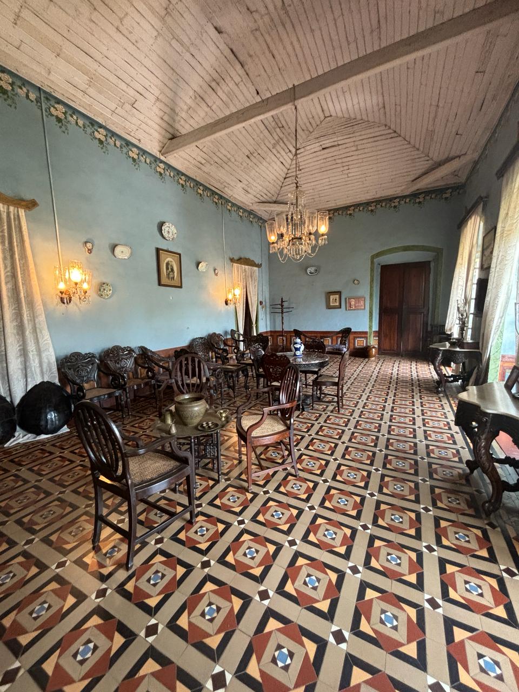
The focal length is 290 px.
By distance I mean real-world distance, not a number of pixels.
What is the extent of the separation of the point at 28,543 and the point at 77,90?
4909 millimetres

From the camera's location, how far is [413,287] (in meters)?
8.05

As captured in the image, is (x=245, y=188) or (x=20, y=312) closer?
(x=20, y=312)

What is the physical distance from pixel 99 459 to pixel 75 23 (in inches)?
163

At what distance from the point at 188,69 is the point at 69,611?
527 centimetres

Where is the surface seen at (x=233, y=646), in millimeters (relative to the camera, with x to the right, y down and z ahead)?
(-120, 1371, 1310)

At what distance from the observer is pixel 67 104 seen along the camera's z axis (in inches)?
152

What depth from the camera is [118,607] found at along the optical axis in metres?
1.50

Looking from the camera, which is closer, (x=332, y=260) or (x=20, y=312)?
(x=20, y=312)

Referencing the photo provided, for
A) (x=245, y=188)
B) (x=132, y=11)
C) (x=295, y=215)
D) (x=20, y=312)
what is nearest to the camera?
(x=132, y=11)

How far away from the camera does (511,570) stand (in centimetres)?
165

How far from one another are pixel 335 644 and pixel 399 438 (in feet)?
7.71

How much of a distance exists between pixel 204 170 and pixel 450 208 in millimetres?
5960

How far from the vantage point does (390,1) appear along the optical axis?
288 centimetres

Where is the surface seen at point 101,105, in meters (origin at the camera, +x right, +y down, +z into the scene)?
(-2.15, -3.27, 3.91)

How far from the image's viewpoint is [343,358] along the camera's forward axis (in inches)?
154

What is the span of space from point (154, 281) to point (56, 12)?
3.24 m

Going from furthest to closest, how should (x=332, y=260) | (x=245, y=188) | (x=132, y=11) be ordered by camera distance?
1. (x=332, y=260)
2. (x=245, y=188)
3. (x=132, y=11)

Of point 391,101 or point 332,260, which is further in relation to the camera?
point 332,260

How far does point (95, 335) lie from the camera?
14.3ft

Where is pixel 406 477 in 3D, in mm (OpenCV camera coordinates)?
(1306, 1171, 2557)

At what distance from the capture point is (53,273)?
380 centimetres

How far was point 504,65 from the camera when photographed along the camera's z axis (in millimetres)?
3309
